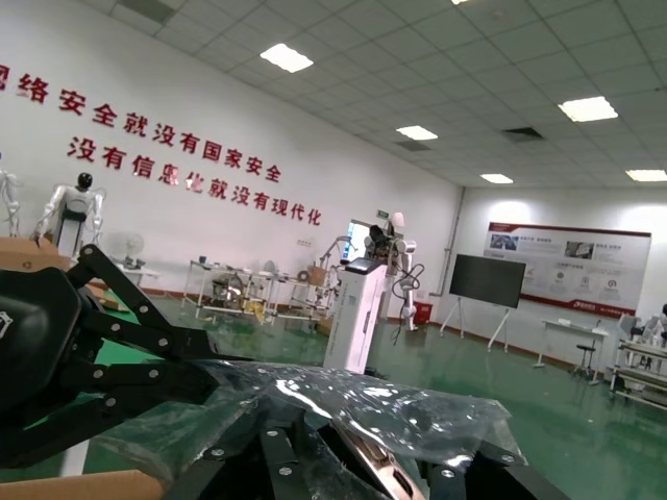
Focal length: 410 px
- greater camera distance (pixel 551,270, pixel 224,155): Pixel 551,270
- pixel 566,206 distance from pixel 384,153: 3.27m
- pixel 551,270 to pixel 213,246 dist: 5.61m
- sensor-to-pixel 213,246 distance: 6.14m
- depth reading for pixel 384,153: 7.44m
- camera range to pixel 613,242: 6.40m
